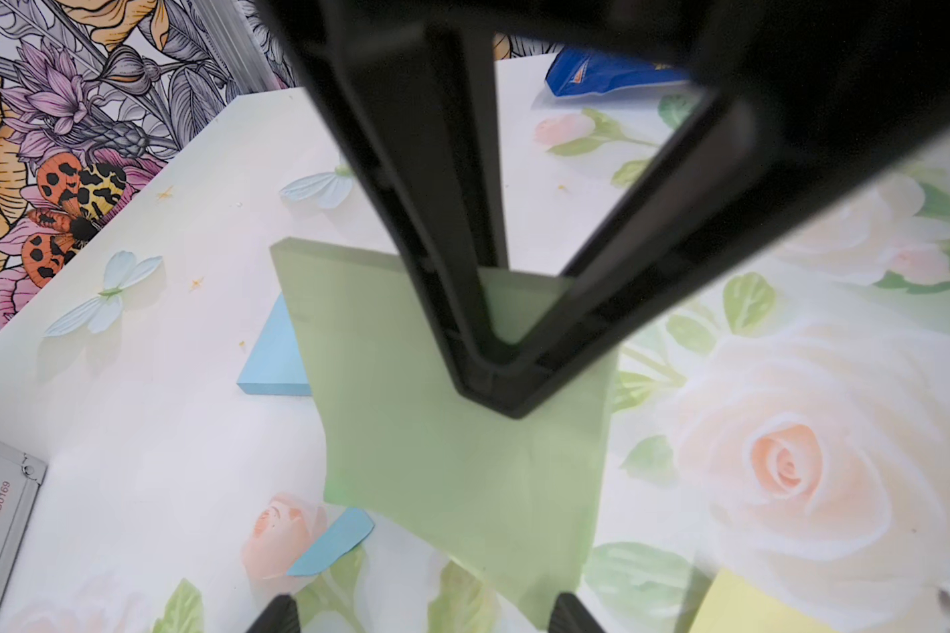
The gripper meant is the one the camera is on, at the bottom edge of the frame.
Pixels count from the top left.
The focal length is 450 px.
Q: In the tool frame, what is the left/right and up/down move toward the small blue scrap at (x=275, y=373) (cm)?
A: 9.6 centimeters left, 4.3 centimeters down
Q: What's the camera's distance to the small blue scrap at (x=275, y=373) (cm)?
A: approx. 28.1 centimeters
